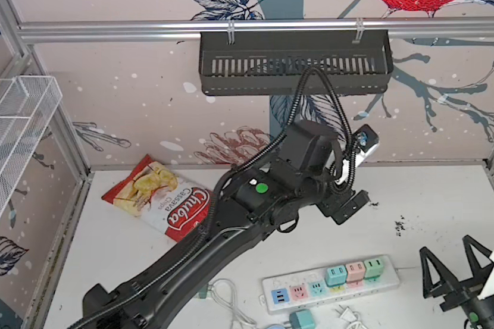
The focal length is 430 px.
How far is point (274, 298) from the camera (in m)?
0.935
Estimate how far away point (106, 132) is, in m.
1.191
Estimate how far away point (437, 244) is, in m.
1.057
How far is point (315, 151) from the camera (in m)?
0.568
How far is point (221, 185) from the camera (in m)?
0.557
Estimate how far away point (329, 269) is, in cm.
93.3
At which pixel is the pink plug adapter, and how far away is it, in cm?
(356, 270), 93.6 cm
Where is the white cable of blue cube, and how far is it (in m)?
(233, 310), 0.948 m
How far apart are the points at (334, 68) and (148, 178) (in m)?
0.557
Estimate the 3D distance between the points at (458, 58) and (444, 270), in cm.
61.2
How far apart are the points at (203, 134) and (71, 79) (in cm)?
35.6
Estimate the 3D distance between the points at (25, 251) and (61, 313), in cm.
17.8
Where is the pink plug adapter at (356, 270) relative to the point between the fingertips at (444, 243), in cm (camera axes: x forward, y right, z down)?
20.9, -10.6, 7.9
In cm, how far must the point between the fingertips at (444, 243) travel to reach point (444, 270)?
8.2
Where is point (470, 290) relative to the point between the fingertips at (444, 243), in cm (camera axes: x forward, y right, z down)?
-8.4, 0.3, 6.2
